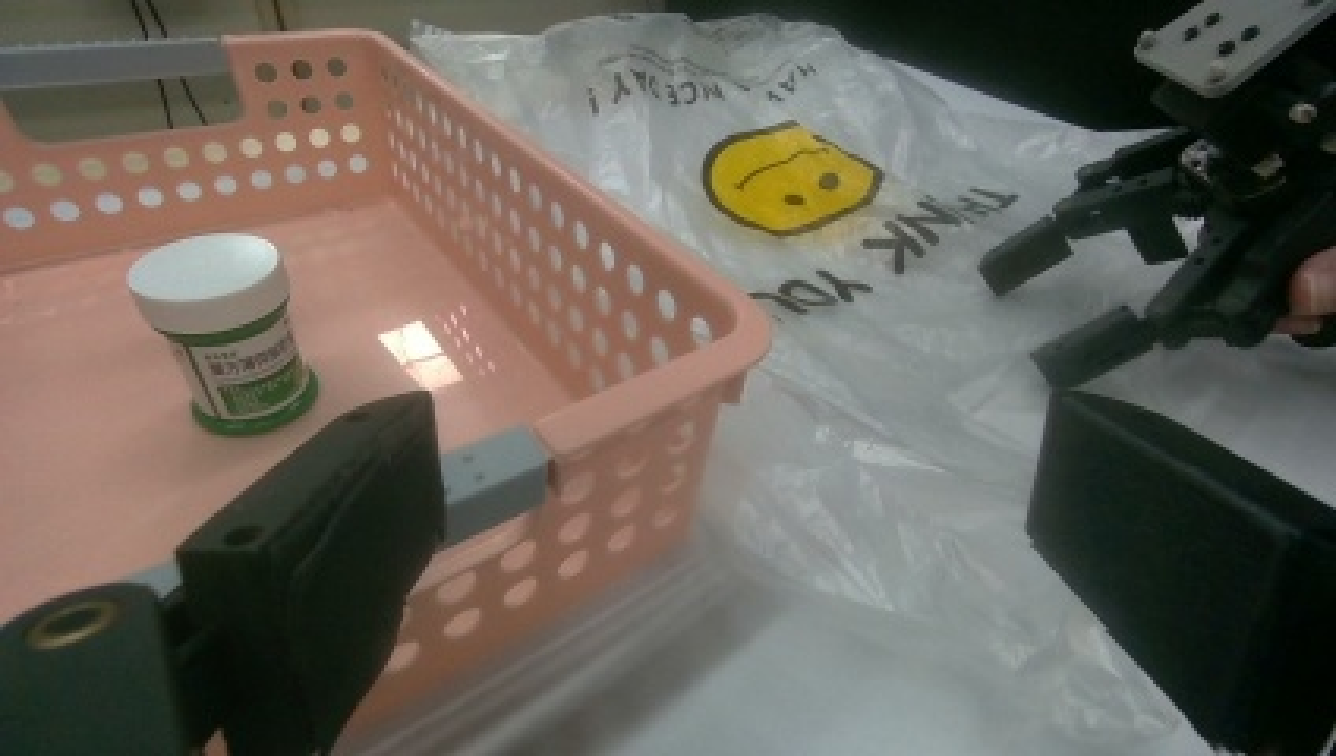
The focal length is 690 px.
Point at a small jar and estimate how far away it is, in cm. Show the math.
Position in the image: (209, 278)
Endpoints: (194, 238), (257, 430)
Apparent span = √((257 - 194)² + (430 - 238)²) = 202 px
Actual span ≈ 6.4 cm
Distance = focal length × actual span / apparent span = 690 × 6.4 / 202 = 21.9 cm
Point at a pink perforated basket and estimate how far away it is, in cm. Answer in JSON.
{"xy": [489, 291], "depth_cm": 28.9}
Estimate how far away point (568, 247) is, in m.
0.223
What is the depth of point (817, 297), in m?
0.324
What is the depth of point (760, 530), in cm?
21.9
